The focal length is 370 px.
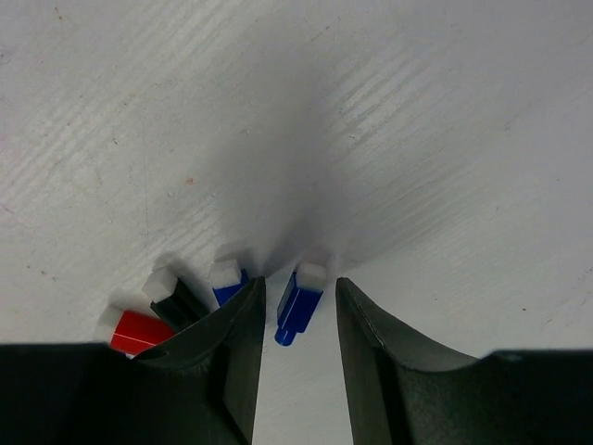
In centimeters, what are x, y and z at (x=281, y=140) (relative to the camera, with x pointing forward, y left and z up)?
(13.0, 0.8, 3.1)

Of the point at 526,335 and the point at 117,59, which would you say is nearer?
the point at 117,59

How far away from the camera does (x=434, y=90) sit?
12.6 cm

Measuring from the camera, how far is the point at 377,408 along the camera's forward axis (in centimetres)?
7.4

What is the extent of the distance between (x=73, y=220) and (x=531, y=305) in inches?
8.14

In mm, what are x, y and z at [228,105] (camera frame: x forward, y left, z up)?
(123, 26, 42)

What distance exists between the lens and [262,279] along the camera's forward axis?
14.6 centimetres

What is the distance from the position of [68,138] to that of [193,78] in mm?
48

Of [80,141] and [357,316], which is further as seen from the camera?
[80,141]

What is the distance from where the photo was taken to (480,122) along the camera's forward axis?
0.133 m

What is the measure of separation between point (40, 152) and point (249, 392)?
0.353 ft

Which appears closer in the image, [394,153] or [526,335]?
[394,153]

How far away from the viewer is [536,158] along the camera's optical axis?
0.462 feet

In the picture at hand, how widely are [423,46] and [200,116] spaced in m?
0.078

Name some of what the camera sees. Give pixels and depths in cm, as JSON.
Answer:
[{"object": "blue pen cap", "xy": [299, 301], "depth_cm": 14.9}]

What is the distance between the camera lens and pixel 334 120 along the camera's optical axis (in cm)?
12.8

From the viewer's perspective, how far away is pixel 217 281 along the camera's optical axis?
143mm

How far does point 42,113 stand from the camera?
0.391 feet
